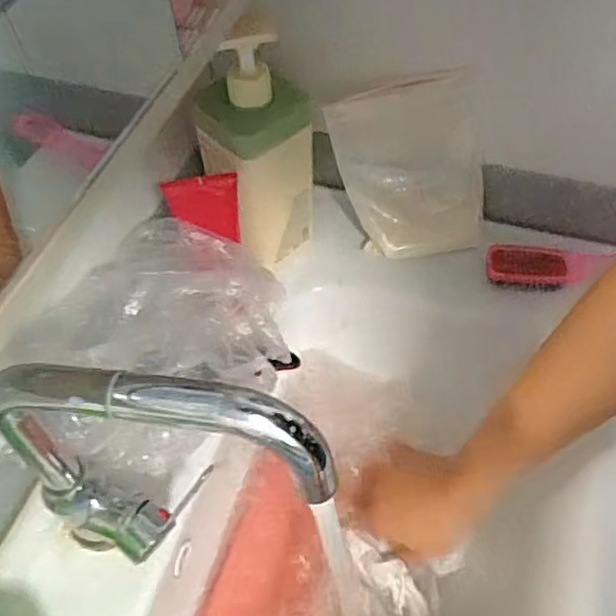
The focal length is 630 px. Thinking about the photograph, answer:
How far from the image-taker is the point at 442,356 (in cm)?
61.8

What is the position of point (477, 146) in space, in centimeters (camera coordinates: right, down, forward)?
(15.7, -15.0, 56.8)

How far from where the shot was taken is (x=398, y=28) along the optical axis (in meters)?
0.48

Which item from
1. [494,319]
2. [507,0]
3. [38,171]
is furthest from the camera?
[38,171]

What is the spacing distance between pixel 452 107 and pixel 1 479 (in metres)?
0.47

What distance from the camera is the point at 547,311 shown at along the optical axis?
0.59 meters

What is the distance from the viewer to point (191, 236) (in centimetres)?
49.4

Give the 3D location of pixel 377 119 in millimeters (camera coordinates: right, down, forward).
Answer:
(63, -171, 553)

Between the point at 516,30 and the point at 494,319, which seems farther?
the point at 494,319

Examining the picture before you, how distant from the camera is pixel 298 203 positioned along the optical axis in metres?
0.58

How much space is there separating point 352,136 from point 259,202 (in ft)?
0.35

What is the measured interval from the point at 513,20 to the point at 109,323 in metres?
0.39

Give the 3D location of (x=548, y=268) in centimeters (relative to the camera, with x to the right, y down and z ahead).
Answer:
(22.7, -3.9, 58.6)

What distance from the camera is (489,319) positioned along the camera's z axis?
0.61 m

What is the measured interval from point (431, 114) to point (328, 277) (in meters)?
0.18

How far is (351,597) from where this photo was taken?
513 mm

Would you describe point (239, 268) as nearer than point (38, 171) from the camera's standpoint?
Yes

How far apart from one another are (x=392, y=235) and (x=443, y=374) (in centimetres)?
14.6

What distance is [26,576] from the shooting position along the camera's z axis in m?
0.46

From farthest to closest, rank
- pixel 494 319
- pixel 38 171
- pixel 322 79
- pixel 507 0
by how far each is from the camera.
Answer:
pixel 38 171, pixel 494 319, pixel 322 79, pixel 507 0

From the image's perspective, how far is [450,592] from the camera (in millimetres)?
540

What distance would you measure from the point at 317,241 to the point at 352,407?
0.17 meters

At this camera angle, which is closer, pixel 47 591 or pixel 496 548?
pixel 47 591
